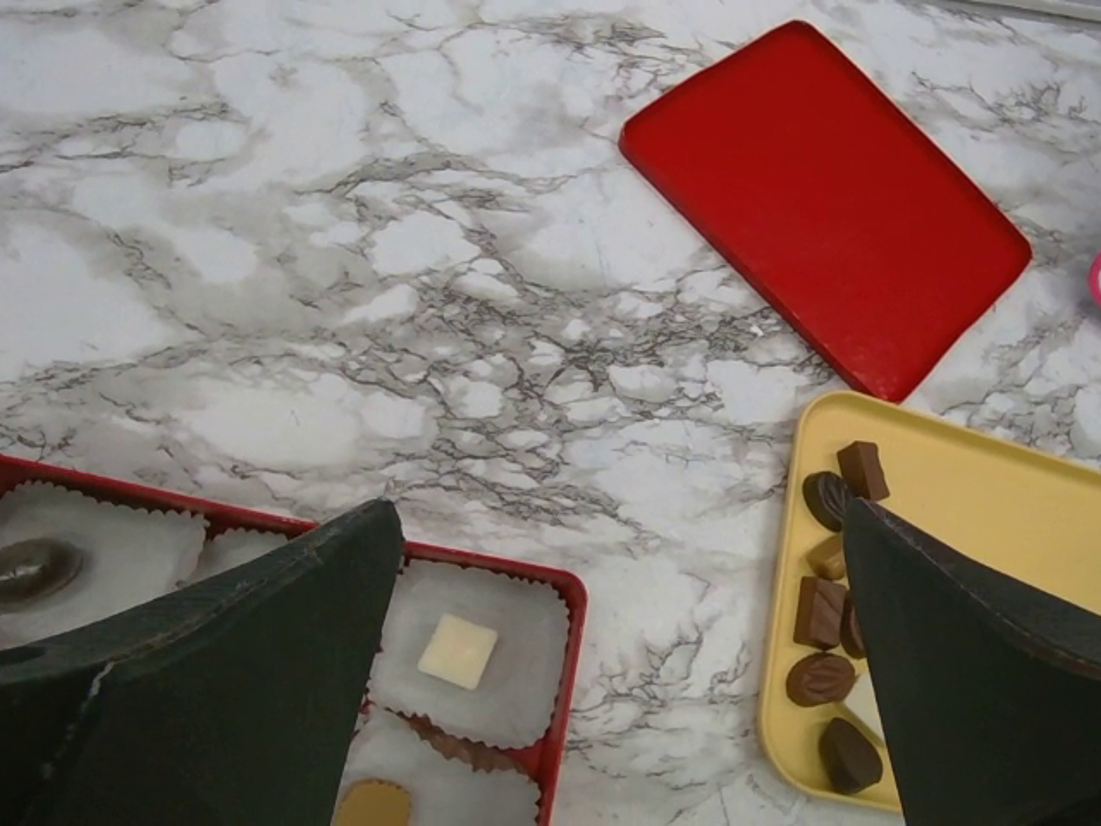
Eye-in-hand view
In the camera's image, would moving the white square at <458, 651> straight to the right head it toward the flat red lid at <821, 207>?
yes
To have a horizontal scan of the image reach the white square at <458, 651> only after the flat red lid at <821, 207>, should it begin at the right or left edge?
right
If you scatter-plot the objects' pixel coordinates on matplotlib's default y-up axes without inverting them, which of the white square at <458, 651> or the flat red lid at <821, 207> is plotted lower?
the flat red lid
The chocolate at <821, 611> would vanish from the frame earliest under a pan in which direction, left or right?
left
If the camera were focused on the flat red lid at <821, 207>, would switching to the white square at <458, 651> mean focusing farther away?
no
